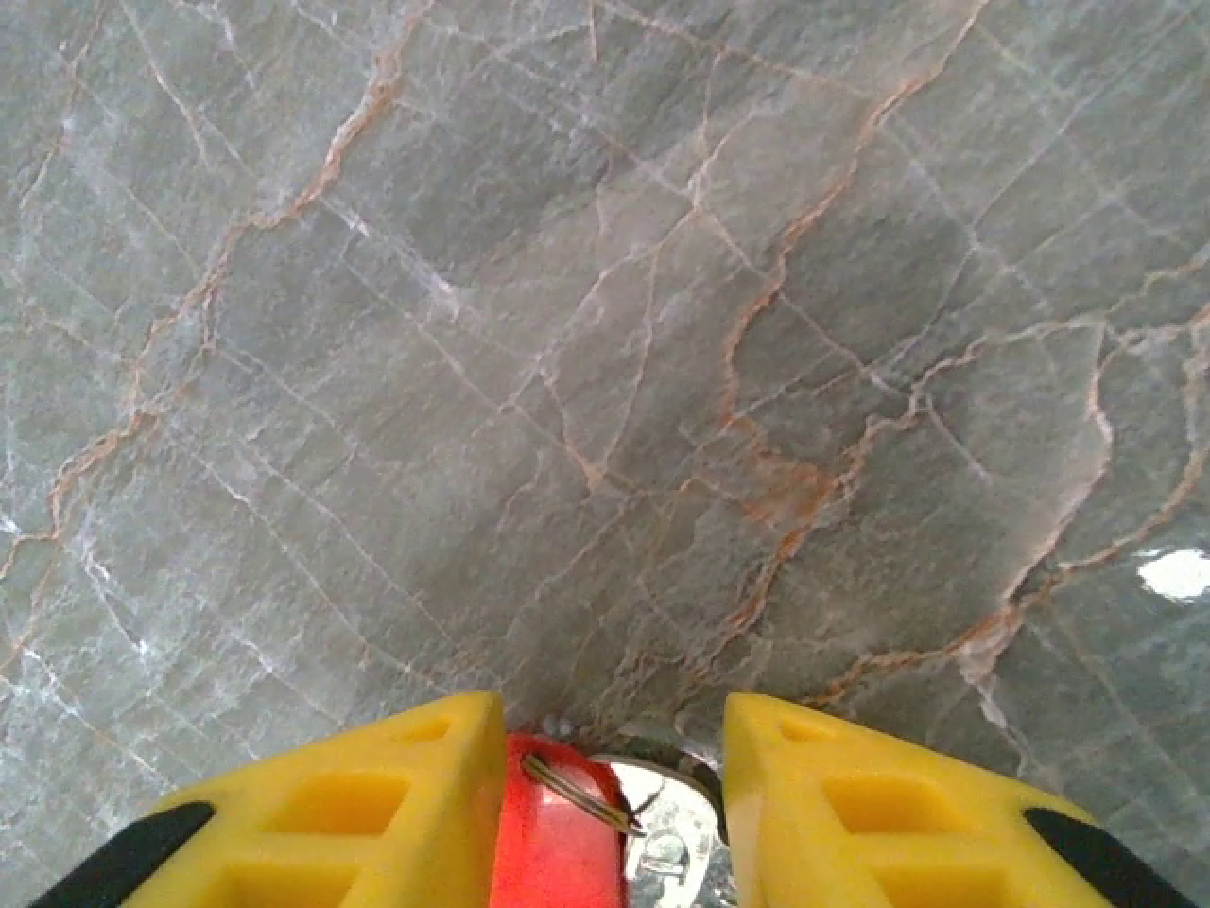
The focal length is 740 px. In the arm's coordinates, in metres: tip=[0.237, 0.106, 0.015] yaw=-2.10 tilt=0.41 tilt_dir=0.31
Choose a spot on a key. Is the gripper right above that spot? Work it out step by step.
Key: at (558, 833)
Where the gripper would land: (622, 714)
Gap right in the image ≈ -0.008 m
Gap up in the image ≈ -0.016 m
Image right, in the arm's axes = (cos(yaw), sin(yaw)) = (cos(-2.10), sin(-2.10)) = (-0.505, -0.863)
Image up, in the arm's axes = (-sin(yaw), cos(yaw)) = (0.863, -0.505)
Move = gap right * image right + gap up * image up = -0.008 * (-0.505, -0.863) + (-0.016) * (0.863, -0.505) = (-0.010, 0.015) m
New position = tip + move = (0.237, 0.106) + (-0.010, 0.015) = (0.227, 0.121) m
Length of the move = sqrt((-0.010)^2 + 0.015^2) = 0.018 m
Lined up (within 0.02 m)? 0.018 < 0.02, so yes
